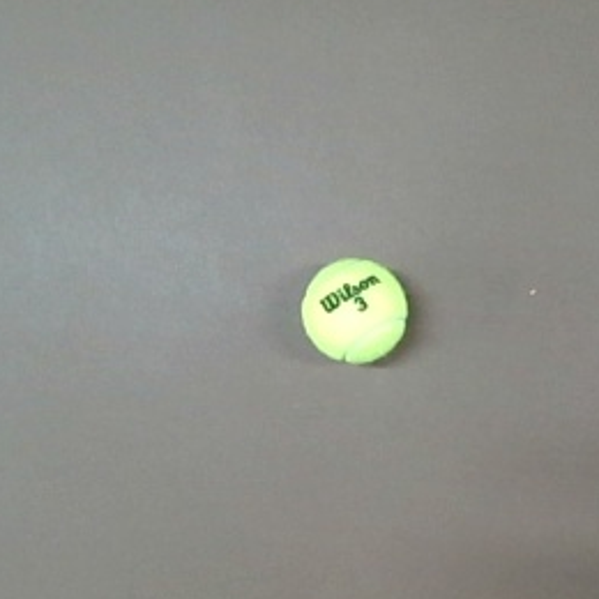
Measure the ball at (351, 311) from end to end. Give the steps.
Actual size ~ 6.7 cm
Endpoints: (302, 311), (406, 311)
Size in pixels = 406 - 302 = 104 px
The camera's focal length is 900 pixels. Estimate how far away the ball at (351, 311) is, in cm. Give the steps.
Distance from the camera = focal length * actual size / size in pixels = 900 * 6.7 / 104 = 58.0 cm
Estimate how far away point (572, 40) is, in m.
0.61
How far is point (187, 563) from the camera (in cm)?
64.5
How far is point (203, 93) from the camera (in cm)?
61.7
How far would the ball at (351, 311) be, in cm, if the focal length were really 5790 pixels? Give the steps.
Distance from the camera = focal length * actual size / size in pixels = 5790 * 6.7 / 104 = 373.0 cm
